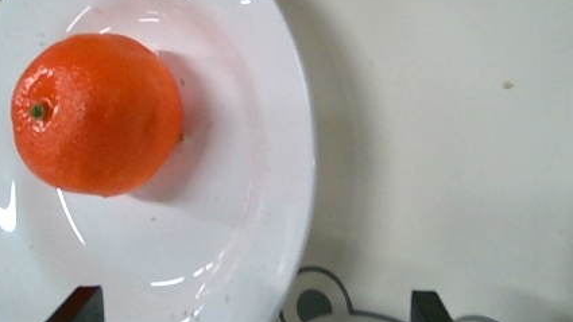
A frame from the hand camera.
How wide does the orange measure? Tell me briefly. About 71 mm across.
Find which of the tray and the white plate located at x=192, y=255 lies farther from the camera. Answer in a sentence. The farther one is the white plate.
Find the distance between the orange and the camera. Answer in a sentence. The orange sits about 209 mm away.
